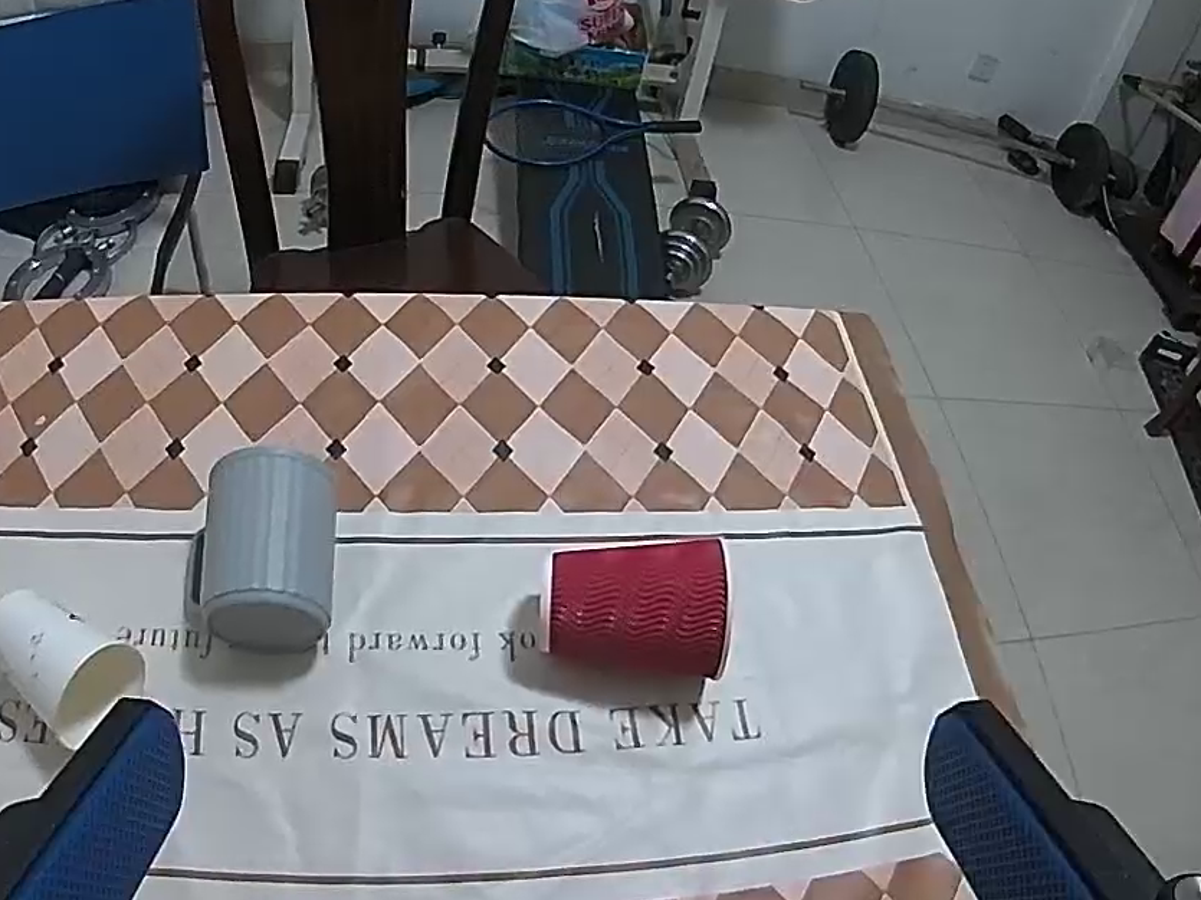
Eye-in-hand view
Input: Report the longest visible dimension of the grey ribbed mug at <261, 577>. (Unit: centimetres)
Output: It measures roughly 12.1 centimetres.
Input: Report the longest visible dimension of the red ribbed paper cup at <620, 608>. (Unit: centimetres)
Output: It measures roughly 10.4 centimetres.
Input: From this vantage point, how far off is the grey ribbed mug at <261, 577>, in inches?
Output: That's 18.3 inches.
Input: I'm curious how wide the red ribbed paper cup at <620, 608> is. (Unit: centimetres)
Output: About 7.3 centimetres.
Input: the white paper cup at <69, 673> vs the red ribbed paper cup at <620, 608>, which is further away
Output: Probably the red ribbed paper cup.
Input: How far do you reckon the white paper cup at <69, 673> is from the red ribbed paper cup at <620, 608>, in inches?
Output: About 12.3 inches.
